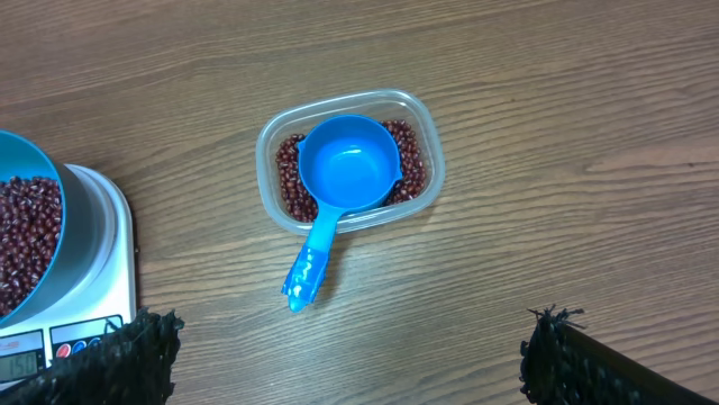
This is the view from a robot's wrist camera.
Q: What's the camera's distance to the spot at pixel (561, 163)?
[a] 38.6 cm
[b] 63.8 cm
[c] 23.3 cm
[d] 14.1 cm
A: [a]
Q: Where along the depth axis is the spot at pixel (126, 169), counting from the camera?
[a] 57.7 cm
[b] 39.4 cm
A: [b]
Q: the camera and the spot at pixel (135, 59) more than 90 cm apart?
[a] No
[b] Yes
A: [a]
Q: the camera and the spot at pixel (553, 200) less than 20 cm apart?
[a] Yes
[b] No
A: [b]
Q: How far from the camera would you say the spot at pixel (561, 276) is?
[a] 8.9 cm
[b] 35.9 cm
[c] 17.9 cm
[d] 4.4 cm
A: [b]
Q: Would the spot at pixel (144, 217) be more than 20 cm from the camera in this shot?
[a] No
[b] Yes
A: [b]
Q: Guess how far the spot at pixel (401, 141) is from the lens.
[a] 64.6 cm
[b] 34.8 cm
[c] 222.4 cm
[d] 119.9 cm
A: [b]
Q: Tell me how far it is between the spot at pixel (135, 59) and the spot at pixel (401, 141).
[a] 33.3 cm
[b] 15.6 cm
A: [a]
